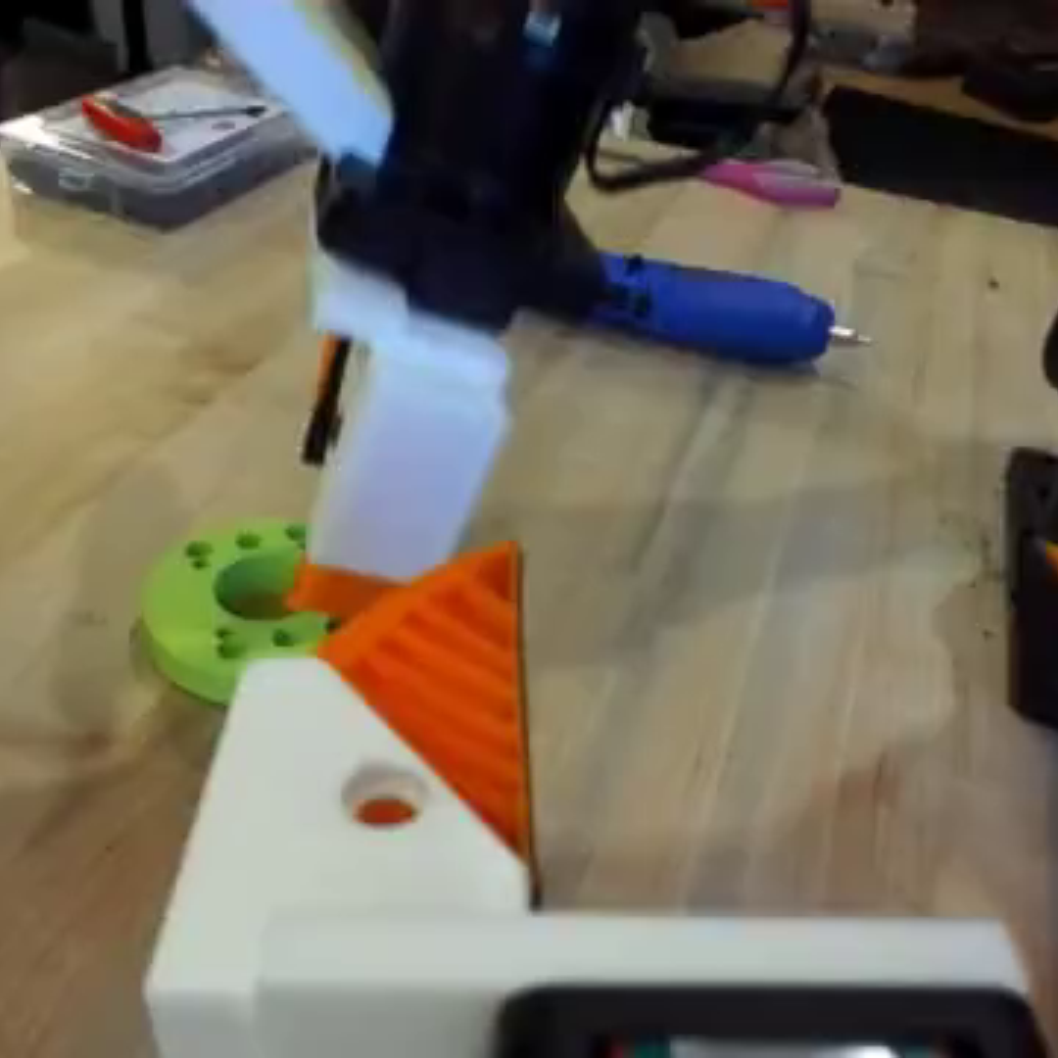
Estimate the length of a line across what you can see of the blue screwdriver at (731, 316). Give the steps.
True size ≈ 4.5 cm
Edge pixels: (725, 356), (738, 275)
Apparent size = sqrt((738 - 725)^2 + (356 - 275)^2) = 82 px
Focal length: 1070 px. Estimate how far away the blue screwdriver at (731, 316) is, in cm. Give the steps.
Distance = focal length * true size / apparent size = 1070 * 4.5 / 82 = 58.7 cm
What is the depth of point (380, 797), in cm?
11.2
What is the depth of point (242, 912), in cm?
9.7
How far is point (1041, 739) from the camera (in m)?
0.403
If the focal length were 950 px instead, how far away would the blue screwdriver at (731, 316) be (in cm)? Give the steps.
Distance = focal length * true size / apparent size = 950 * 4.5 / 82 = 52.1 cm
